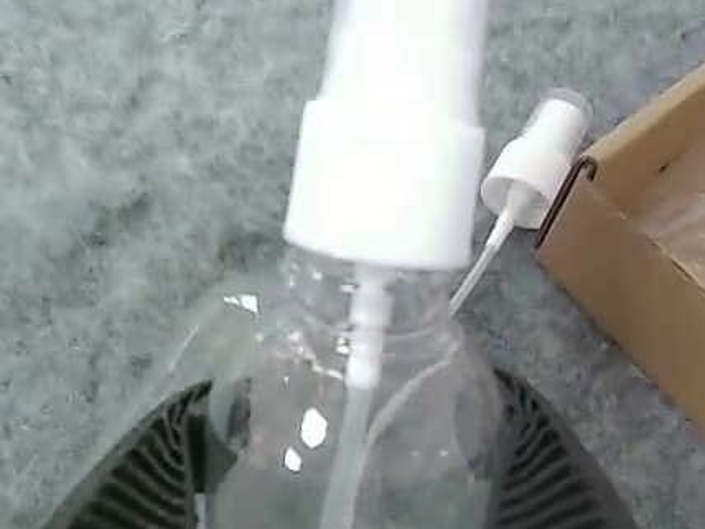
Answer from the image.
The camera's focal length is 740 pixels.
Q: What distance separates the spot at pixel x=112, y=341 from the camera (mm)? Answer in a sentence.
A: From the viewpoint of this photo, the spot at pixel x=112, y=341 is 211 mm away.
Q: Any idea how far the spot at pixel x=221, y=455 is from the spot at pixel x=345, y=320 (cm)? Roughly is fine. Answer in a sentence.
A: In the real scene, the spot at pixel x=221, y=455 and the spot at pixel x=345, y=320 are separated by 3 cm, point to point.
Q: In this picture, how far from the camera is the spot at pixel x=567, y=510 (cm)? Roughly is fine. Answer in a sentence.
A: The distance between the lens and the spot at pixel x=567, y=510 is 9 cm.
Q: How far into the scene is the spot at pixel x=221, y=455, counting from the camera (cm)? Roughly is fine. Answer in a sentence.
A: In this image, the depth of the spot at pixel x=221, y=455 is roughly 11 cm.
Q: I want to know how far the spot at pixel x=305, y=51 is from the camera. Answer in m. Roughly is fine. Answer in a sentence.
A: In camera coordinates, the spot at pixel x=305, y=51 has a depth of 0.25 m.
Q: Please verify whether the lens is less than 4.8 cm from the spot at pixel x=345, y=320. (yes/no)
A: no
